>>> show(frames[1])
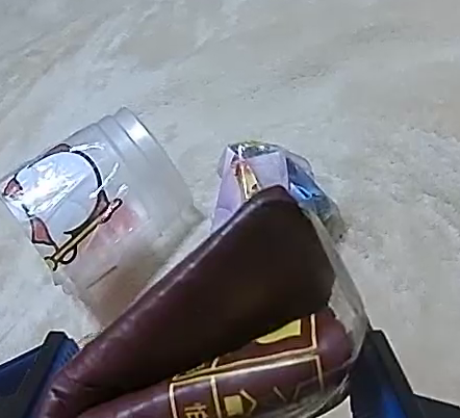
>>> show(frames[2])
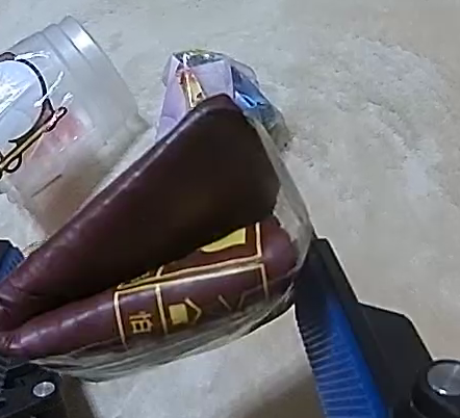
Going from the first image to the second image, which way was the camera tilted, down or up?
Down

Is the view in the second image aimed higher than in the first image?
No

